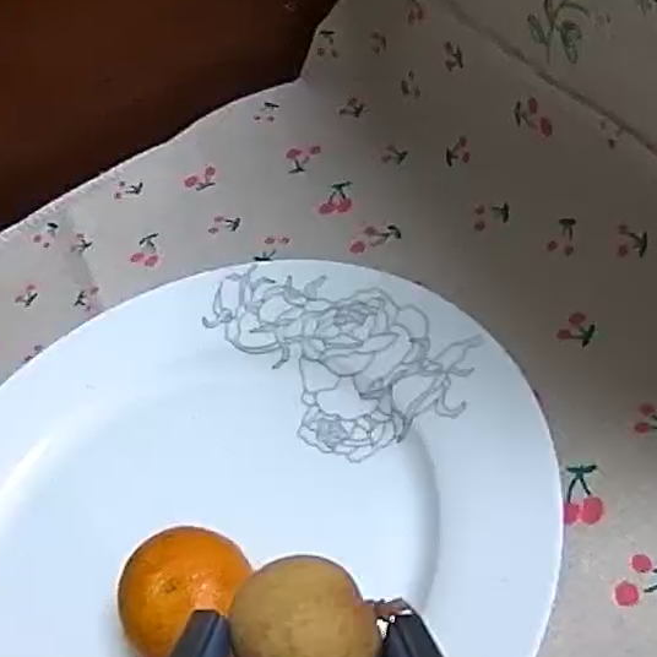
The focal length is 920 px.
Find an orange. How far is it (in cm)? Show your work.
Location: (180, 571)
Edge pixels: (122, 626), (230, 541)
Apparent span = sqrt((230 - 122)^2 + (626 - 541)^2) = 137 px
Real span: about 3.3 cm
Depth = focal length * real span / apparent span = 920 * 3.3 / 137 = 22.2 cm
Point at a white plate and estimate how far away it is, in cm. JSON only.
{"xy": [289, 406], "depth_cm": 26.4}
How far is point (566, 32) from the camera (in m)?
0.236
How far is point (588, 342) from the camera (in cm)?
24.5
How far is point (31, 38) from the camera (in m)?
0.357
